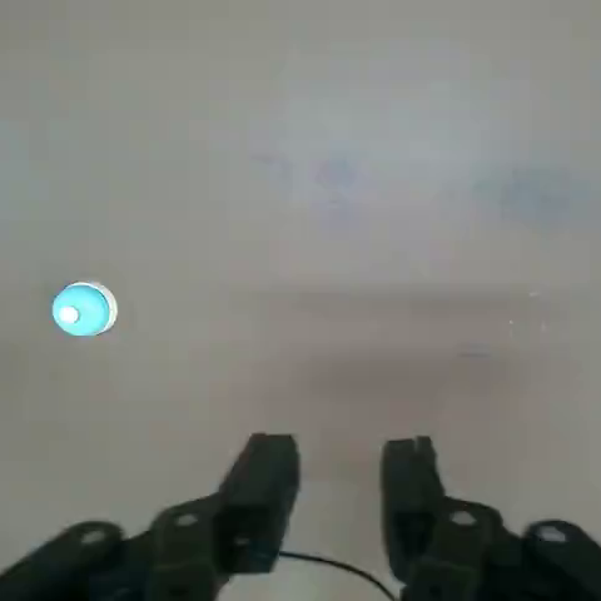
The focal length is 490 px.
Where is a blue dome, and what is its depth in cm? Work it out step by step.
Pixel: (82, 309)
Opposite edges: (82, 283), (82, 336)
Size in the image = 336 - 283 = 53 px
Physical size ≈ 6.0 cm
Distance from the camera = focal length × physical size / size in the image = 490 × 6.0 / 53 = 55.5 cm
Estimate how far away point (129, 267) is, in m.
0.56
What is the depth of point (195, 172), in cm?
53.4
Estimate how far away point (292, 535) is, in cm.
62.0
